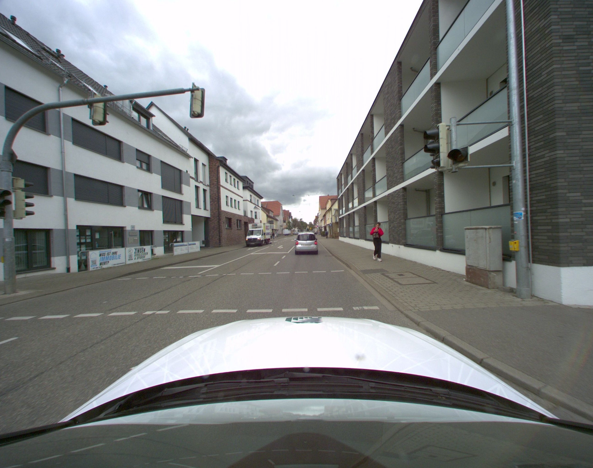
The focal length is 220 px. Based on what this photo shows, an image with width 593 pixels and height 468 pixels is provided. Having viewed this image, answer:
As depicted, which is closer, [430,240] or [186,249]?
[430,240]

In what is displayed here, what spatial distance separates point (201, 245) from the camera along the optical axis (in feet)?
84.7

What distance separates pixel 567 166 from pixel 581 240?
52.0 inches

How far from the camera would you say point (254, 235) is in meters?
27.6

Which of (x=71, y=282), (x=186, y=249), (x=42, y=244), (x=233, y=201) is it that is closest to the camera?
(x=71, y=282)

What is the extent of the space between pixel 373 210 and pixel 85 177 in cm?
1665

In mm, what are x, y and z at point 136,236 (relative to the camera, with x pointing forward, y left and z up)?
(14852, 11006, -281)

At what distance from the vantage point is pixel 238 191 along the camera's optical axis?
1294 inches

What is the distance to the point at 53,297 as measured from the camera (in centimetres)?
611

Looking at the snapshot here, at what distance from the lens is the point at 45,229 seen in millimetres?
9821

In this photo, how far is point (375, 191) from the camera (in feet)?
49.0

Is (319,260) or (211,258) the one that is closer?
(319,260)

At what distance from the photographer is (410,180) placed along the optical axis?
30.9 ft

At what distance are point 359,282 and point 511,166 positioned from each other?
13.7 ft

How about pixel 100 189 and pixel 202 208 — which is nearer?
pixel 100 189

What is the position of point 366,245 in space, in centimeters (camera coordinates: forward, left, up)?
(1738, -514, -103)

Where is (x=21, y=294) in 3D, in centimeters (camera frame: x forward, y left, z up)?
(657, 827, -180)

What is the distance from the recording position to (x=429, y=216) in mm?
8147

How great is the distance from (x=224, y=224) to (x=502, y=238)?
84.8 ft

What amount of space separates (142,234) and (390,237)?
18.0 metres

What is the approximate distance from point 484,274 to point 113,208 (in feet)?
57.4

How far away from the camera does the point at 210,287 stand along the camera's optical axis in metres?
6.46

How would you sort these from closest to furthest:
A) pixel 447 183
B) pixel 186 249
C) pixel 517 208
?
pixel 517 208
pixel 447 183
pixel 186 249
